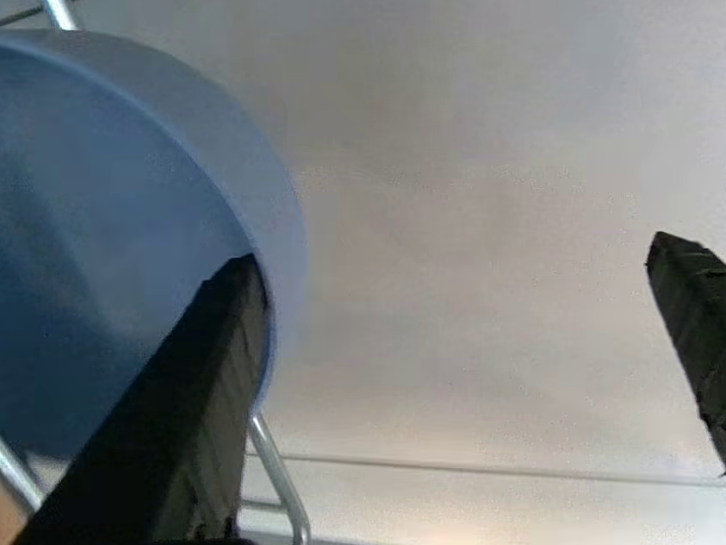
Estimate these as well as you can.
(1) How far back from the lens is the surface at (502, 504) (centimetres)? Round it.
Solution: Estimated at 38 cm.
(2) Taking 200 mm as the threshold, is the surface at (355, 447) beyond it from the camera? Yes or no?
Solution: yes
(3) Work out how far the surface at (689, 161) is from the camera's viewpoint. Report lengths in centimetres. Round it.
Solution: Roughly 23 cm from the viewpoint.
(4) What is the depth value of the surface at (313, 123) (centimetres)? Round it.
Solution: I'd estimate 28 cm.
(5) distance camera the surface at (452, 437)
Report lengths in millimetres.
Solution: Estimated at 366 mm.
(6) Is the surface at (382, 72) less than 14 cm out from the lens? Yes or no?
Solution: no
